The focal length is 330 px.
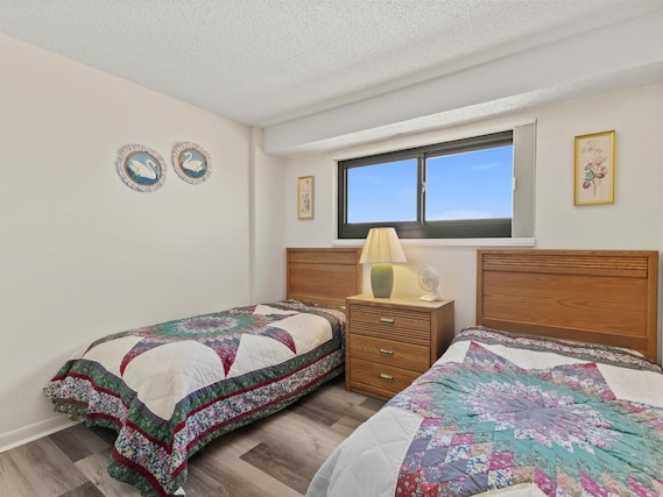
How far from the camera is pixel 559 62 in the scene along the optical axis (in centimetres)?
179

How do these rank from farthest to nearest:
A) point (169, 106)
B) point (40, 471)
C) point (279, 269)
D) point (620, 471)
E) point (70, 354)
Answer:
point (279, 269) → point (169, 106) → point (70, 354) → point (40, 471) → point (620, 471)

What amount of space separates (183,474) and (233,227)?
2027 mm

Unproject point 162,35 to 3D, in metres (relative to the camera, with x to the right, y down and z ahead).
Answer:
(-0.93, -1.17, 1.82)

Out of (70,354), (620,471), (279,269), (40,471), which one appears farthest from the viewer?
(279,269)

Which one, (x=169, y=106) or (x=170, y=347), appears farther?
(x=169, y=106)

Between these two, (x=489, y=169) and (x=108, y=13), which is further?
(x=489, y=169)

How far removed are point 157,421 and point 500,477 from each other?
1.41 metres

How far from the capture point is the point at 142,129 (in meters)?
2.43

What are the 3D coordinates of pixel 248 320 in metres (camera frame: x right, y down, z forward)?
(-0.63, 0.55, 2.50)

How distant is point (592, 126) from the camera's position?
76.6 inches

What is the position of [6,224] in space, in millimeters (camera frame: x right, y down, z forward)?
(-1804, -136, 1841)

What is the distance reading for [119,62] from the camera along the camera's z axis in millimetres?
2094

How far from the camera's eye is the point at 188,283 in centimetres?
273

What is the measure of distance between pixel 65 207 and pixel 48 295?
0.54 m

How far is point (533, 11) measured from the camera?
159cm

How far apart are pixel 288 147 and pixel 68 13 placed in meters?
1.67

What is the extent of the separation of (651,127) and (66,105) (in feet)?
11.2

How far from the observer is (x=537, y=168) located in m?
2.12

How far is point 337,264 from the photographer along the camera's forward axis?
10.1ft

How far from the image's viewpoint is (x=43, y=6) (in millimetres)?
1625

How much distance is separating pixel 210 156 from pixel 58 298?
152cm
